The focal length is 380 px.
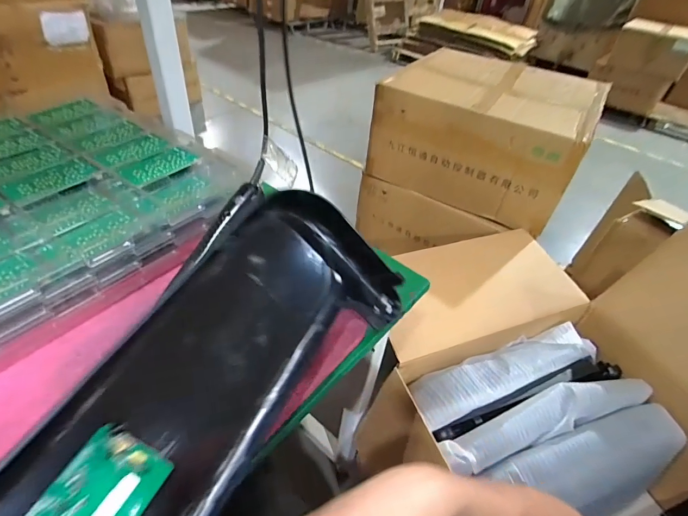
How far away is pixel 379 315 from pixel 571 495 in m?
0.571

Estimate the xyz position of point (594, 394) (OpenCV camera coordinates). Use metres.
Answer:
(0.485, 0.263, 0.741)

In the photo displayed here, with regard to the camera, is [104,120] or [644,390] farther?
[644,390]

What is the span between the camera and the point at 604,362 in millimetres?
871

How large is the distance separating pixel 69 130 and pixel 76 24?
590 millimetres

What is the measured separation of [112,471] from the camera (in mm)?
267

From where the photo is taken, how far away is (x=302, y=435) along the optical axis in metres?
1.116

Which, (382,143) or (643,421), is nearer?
(643,421)

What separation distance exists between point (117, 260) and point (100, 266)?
0.064 ft

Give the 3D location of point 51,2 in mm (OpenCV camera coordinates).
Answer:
(-710, -622, 932)

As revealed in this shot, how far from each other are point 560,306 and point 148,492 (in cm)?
86.9

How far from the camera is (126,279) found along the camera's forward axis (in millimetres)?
464

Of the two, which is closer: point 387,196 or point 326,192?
point 387,196

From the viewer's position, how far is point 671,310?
3.079 feet

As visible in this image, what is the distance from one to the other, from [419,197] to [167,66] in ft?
2.452

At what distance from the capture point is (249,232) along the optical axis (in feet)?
1.196

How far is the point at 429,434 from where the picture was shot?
0.643 metres

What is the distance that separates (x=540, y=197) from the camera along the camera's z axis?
0.976 meters

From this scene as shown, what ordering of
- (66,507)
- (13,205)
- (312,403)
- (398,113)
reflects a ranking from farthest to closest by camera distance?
(398,113) → (13,205) → (312,403) → (66,507)

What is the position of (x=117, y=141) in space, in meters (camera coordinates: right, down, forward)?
(-0.363, -0.187, 0.615)

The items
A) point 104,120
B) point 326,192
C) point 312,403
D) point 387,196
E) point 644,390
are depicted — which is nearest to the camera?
point 312,403

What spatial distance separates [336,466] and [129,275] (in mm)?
833

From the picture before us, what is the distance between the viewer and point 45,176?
0.526 m
